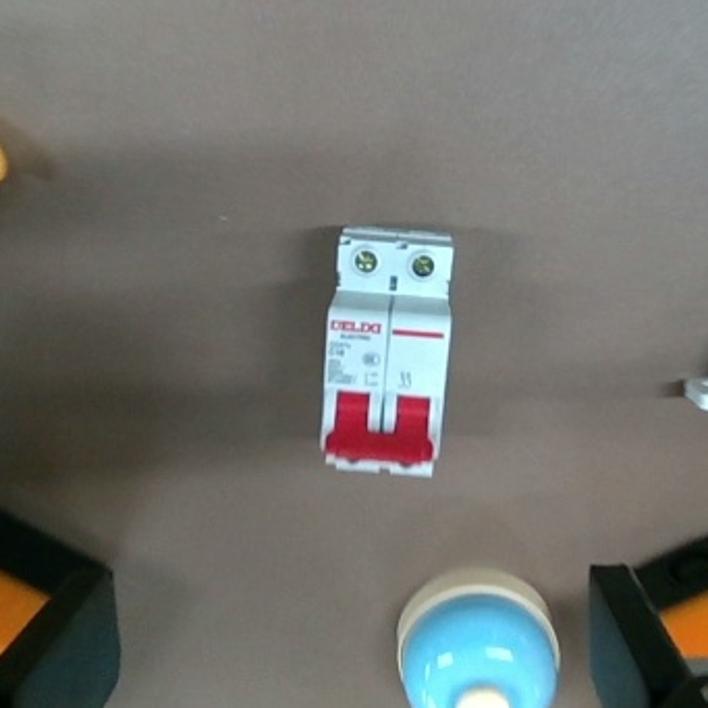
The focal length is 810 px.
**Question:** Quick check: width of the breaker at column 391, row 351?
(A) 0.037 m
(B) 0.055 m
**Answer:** (A) 0.037 m

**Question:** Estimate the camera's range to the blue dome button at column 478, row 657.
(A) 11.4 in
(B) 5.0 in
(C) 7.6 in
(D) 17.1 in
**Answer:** (A) 11.4 in

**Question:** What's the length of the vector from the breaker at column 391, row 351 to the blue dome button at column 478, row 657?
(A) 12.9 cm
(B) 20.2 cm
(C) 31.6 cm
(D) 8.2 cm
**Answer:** (A) 12.9 cm

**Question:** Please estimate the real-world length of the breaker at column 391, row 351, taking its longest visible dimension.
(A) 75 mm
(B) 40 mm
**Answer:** (A) 75 mm

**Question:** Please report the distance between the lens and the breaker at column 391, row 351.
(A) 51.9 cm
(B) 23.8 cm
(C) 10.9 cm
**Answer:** (B) 23.8 cm

